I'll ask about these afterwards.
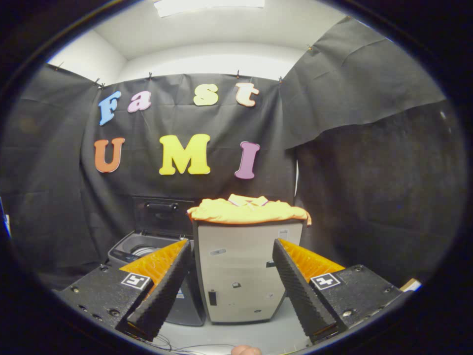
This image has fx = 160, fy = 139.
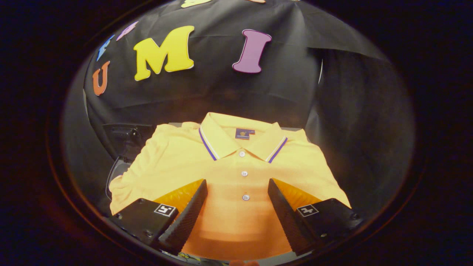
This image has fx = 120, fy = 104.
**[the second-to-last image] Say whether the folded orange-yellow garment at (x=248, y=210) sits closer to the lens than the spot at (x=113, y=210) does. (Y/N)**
Y

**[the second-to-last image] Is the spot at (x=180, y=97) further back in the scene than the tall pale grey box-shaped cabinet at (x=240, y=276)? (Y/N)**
Y

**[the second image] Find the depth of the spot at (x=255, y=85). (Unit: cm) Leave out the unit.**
51.3

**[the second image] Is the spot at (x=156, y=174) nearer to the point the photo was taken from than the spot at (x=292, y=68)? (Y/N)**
Y

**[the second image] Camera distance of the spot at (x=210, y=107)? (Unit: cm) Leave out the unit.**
58.6

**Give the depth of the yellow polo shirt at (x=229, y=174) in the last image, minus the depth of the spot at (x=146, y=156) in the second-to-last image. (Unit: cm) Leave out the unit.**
-85.0

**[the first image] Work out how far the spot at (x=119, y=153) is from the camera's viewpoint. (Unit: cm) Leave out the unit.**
96.3

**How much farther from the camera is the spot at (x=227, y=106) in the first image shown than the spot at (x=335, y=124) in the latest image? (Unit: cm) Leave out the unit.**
68.8

